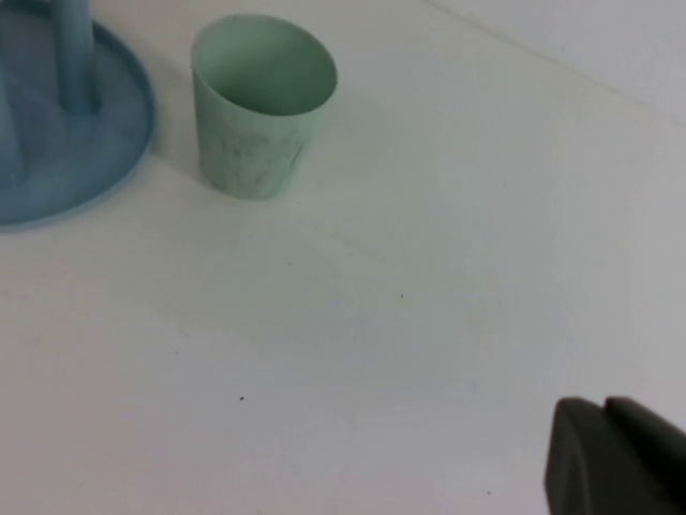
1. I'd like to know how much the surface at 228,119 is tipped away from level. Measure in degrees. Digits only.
84
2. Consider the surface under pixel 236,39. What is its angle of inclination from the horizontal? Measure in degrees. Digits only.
78
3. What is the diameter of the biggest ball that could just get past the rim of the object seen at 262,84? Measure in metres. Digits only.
0.074
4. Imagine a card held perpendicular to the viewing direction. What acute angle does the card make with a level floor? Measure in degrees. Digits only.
37
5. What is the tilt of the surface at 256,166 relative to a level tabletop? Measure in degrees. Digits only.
80
